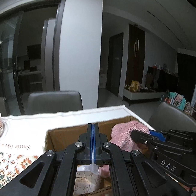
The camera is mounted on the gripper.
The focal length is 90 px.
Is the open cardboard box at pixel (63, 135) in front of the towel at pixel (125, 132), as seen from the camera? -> Nope
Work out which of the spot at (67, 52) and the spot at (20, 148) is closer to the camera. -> spot at (20, 148)
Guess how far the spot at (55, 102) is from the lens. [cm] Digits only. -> 52.7
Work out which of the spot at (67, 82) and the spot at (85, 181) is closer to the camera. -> spot at (85, 181)
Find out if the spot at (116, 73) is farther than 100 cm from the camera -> Yep
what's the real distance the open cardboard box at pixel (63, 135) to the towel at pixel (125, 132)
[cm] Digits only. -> 13.4
